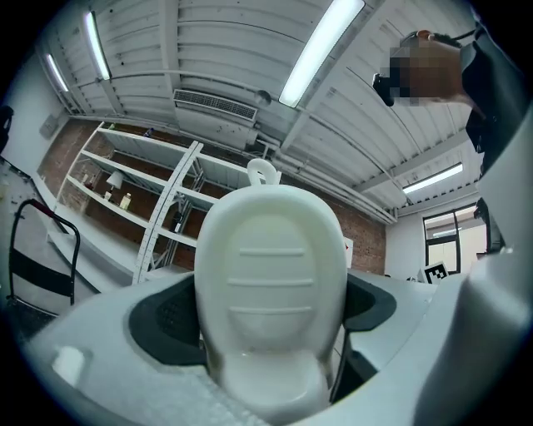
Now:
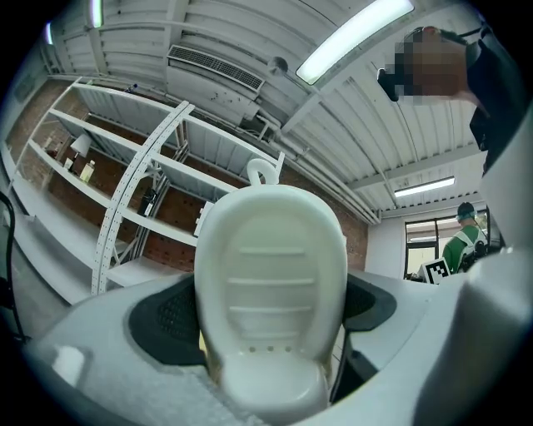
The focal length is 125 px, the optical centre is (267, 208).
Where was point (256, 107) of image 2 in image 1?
[255, 133]
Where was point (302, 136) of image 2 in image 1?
[302, 149]
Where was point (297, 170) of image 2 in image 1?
[302, 181]
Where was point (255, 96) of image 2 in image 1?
[252, 123]
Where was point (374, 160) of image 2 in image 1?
[376, 160]
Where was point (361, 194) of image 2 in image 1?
[372, 195]
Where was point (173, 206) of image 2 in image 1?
[196, 223]
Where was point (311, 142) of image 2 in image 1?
[312, 154]
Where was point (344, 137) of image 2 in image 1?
[341, 144]
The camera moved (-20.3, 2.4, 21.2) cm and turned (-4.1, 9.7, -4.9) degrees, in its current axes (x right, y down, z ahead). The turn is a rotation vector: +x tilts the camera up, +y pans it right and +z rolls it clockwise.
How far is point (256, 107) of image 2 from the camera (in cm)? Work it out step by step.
Same point in image 1: (255, 133)
Lens distortion: too large to triangulate
Depth by eye ≈ 122.9 cm
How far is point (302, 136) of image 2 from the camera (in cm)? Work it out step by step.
Same point in image 1: (302, 149)
Lens distortion: too large to triangulate
Depth by eye ≈ 179.0 cm
